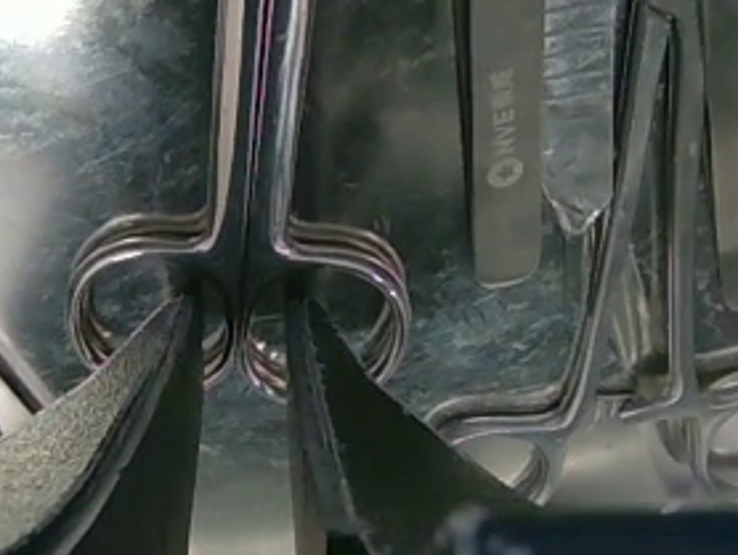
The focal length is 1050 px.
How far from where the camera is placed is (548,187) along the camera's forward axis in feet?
0.476

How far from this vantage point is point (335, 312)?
6.09 inches

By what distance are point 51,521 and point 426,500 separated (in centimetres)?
2.7

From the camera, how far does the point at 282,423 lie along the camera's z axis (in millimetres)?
170

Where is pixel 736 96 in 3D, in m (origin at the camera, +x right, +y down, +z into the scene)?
(0.047, -0.023, 0.137)

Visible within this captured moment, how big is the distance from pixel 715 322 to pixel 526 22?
63 mm

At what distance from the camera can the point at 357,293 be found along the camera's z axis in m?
0.153

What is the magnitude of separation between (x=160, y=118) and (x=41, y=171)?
0.018 meters

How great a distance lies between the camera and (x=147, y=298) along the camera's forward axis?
0.496 feet

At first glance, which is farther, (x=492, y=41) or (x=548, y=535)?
(x=492, y=41)

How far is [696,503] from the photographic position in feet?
0.651

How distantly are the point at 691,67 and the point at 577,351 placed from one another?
5.1 centimetres

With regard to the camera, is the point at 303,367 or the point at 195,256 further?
the point at 195,256

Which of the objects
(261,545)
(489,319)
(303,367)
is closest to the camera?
(303,367)

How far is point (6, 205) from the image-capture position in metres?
0.139

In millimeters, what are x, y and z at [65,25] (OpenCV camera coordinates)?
(-37, -31, 123)

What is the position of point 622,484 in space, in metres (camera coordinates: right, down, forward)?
(0.044, 0.036, 0.189)

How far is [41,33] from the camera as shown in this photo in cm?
12.3

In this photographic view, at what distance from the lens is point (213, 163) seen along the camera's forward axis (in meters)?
0.137

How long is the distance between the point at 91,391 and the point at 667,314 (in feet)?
0.309

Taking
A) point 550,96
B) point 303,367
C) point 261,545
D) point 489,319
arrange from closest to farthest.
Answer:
point 303,367 → point 550,96 → point 489,319 → point 261,545

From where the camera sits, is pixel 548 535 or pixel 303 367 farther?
pixel 303 367

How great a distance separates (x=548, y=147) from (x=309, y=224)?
0.112 ft
